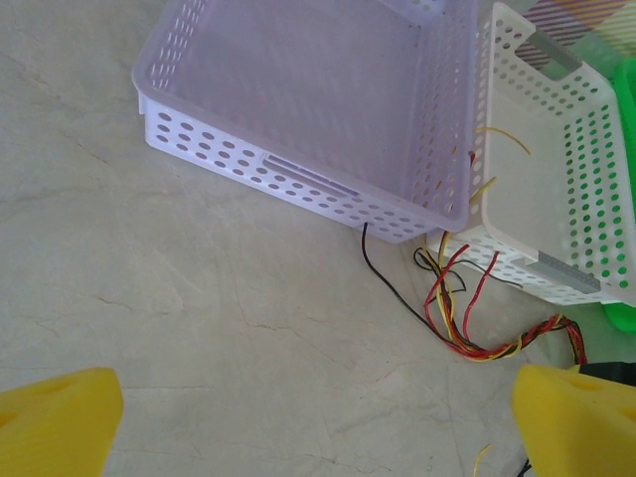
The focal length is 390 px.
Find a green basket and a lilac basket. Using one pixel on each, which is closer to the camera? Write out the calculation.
Green basket: pixel (621, 315), depth ≈ 45.7 cm
Lilac basket: pixel (330, 104), depth ≈ 38.7 cm
Compare the depths: 38.7 < 45.7
Closer to the camera: lilac basket
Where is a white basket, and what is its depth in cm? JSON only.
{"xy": [555, 213], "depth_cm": 48.0}
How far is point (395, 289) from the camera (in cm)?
35.4
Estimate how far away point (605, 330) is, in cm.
46.6
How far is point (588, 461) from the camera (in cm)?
7.0
